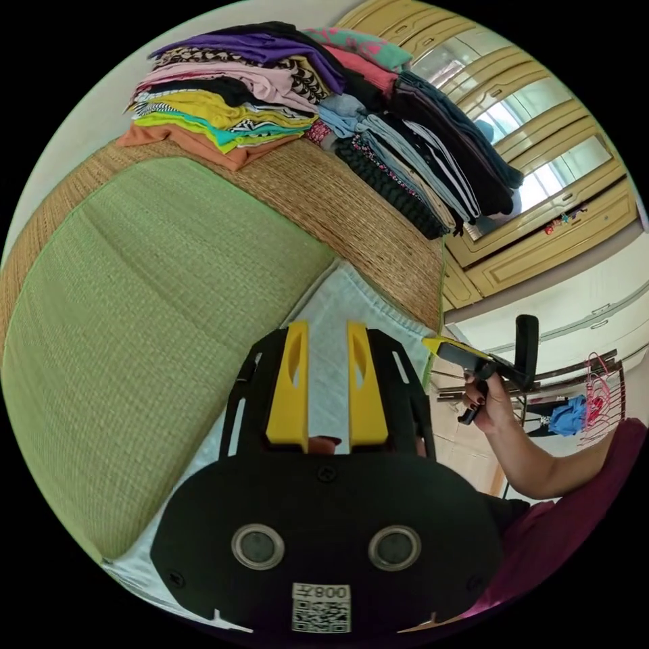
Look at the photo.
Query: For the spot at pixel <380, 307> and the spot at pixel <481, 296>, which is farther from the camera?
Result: It would be the spot at pixel <481, 296>.
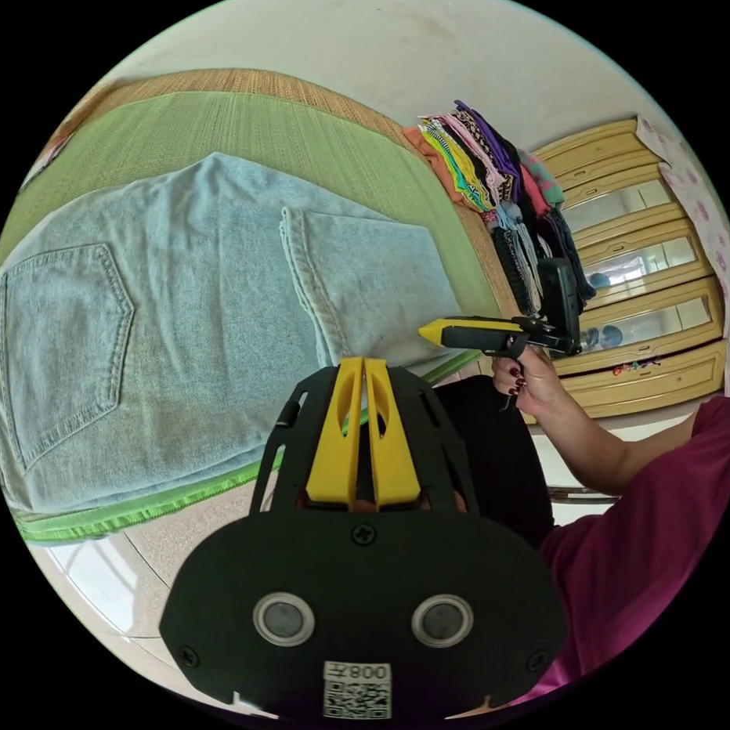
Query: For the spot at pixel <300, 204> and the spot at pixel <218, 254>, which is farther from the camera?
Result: It would be the spot at pixel <300, 204>.
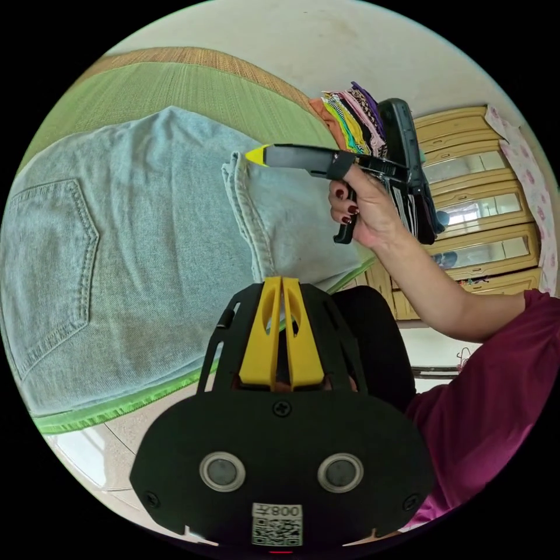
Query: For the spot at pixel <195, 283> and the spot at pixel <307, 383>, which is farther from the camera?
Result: It would be the spot at pixel <195, 283>.
